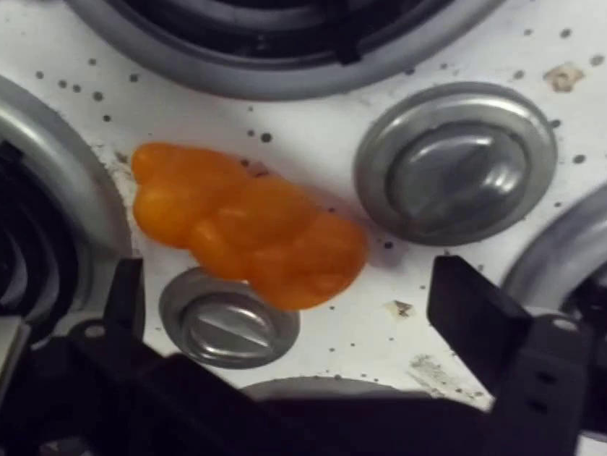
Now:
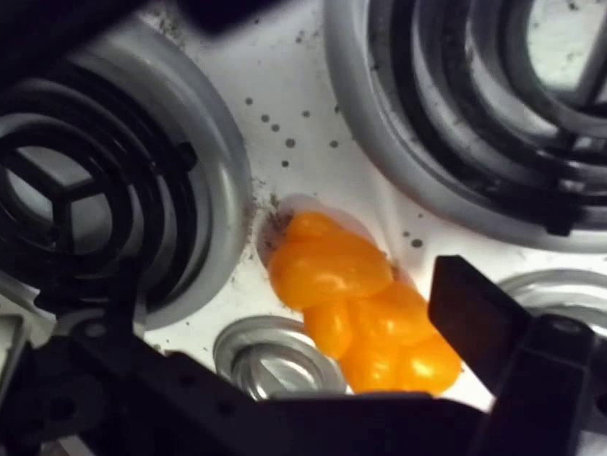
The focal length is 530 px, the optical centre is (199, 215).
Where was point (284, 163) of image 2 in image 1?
[106, 118]
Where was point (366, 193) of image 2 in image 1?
[189, 111]
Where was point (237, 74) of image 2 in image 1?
[14, 54]
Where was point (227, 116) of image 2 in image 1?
[30, 97]
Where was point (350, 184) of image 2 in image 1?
[172, 109]
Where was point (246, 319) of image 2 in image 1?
[170, 285]
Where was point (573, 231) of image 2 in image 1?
[371, 51]
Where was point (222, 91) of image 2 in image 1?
[13, 76]
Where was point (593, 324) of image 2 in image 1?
[465, 138]
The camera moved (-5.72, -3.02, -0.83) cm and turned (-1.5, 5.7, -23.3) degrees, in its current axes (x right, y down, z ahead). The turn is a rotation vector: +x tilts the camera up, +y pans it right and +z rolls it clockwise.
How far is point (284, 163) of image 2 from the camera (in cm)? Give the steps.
Match in image 1: (106, 118)
Lens distortion: small
Without the rotation = (106, 118) rotated by (1.5, -5.7, 23.3) degrees = (102, 62)
Disparity in x = 102 - 284 = -182 px
Pixels from centre = 102 - 199 = -97 px
Depth = (focal length × move right - pixels from centre × move ahead) / disparity = (530 × (-5.72) - (-97) × (-0.83)) / (-182) = (-3031.6 - 80.51) / (-182) = -3112.11 / (-182) = 17.1 cm
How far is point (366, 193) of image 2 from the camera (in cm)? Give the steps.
Match in image 1: (189, 111)
Lens distortion: small
Without the rotation = (189, 111) rotated by (1.5, -5.7, 23.3) degrees = (183, 91)
Disparity in x = 183 - 366 = -183 px
Pixels from centre = 183 - 199 = -16 px
Depth = (focal length × move right - pixels from centre × move ahead) / disparity = (530 × (-5.72) - (-16) × (-0.83)) / (-183) = (-3031.6 - 13.28) / (-183) = -3044.88 / (-183) = 16.6 cm
